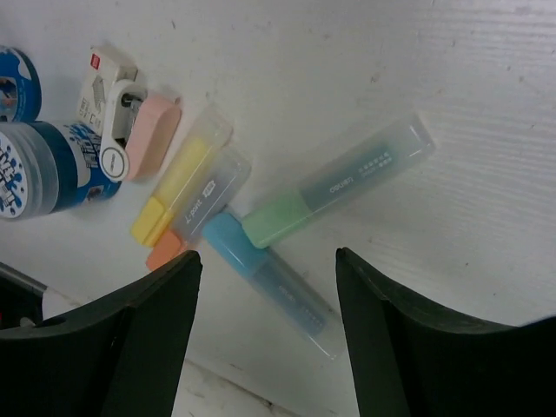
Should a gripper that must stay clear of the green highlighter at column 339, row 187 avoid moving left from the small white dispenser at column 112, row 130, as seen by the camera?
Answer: No
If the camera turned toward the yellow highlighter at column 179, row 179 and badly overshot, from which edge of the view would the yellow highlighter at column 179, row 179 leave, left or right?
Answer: Right
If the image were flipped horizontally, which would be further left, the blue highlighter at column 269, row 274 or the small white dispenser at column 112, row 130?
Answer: The blue highlighter
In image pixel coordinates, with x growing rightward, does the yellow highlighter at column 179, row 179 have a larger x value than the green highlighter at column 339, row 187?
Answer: No
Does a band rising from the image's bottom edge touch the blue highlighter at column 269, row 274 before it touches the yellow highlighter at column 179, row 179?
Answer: Yes
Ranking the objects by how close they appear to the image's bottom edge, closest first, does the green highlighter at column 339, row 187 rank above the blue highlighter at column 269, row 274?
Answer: No
